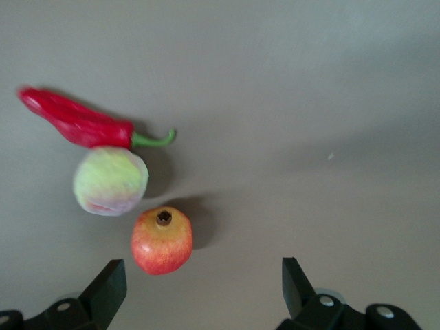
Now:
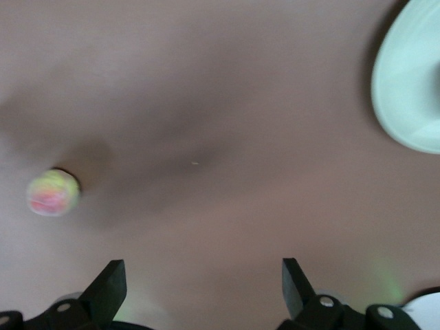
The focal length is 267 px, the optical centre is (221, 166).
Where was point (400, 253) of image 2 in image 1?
out of view
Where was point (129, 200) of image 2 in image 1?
[209, 196]
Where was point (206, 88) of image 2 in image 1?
[390, 57]
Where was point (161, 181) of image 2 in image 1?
[271, 175]
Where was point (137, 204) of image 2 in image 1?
[218, 204]
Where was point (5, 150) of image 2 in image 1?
[57, 82]
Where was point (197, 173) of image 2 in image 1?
[326, 172]
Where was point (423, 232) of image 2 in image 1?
out of view
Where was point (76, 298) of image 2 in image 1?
on the gripper
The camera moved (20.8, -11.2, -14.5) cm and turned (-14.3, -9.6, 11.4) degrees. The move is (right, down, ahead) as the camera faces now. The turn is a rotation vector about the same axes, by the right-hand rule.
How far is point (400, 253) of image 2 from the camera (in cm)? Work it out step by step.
Match in image 1: out of view, so can't triangulate
Depth by eye ≈ 47.2 cm
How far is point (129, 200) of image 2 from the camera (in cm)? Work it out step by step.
Match in image 1: (209, 196)
Lens distortion: small
With the camera's turn undone = (209, 196) rotated by (14.3, 9.6, -11.4) degrees = (253, 127)
Disparity in x = 253 - 129 = 124 px
Pixels from centre = 253 - 221 = 32 px
Depth = (focal length · move right - pixels from centre · move ahead) / disparity = (267 · 20.8 - 32 · (-14.5)) / 124 = (5553.6 - (-464)) / 124 = 6017.6 / 124 = 48.5 cm
